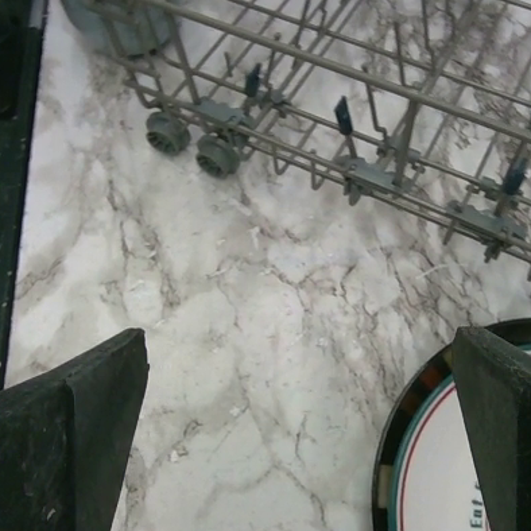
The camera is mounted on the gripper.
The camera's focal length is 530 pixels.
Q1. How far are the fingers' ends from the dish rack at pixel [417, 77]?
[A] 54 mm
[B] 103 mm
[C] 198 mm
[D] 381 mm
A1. D

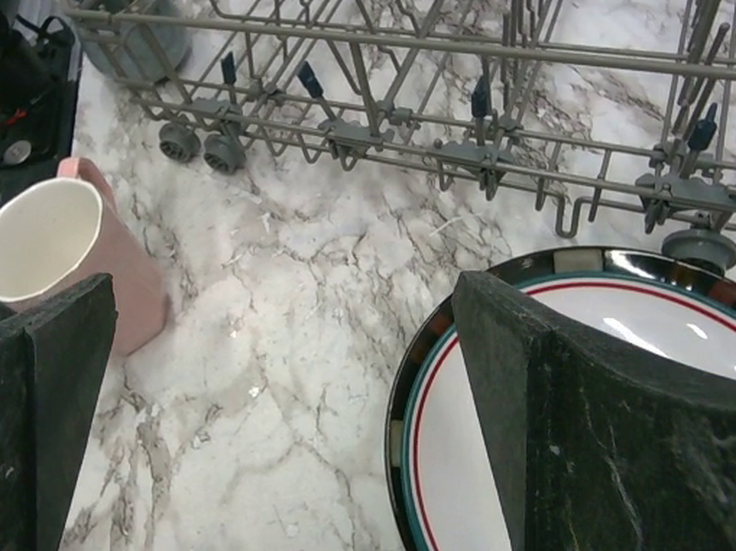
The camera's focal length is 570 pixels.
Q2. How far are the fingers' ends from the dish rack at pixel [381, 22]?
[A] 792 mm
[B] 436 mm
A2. B

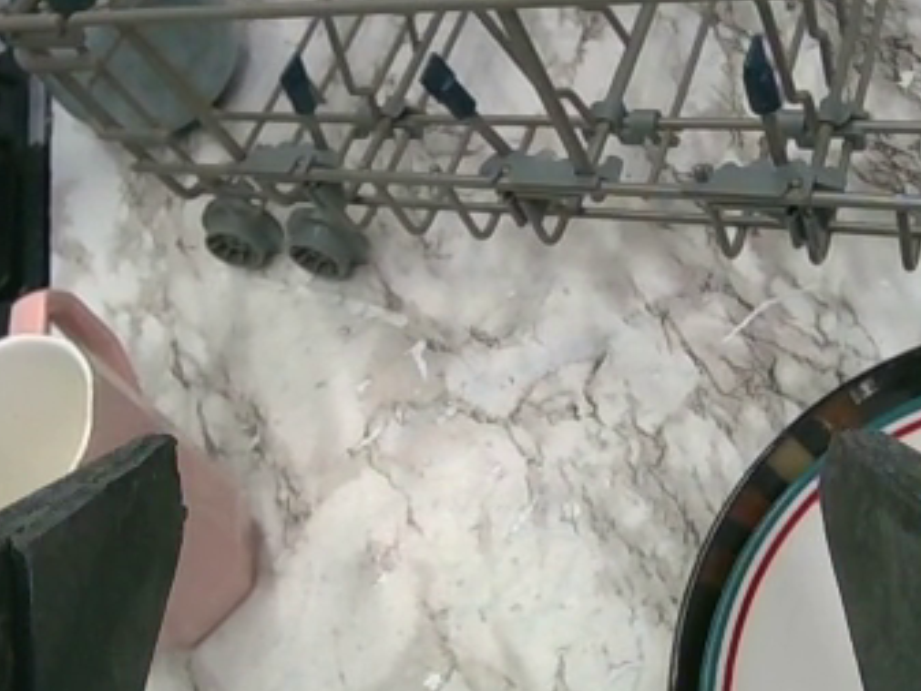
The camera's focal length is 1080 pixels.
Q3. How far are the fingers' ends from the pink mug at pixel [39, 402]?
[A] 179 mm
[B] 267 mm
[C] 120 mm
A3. B

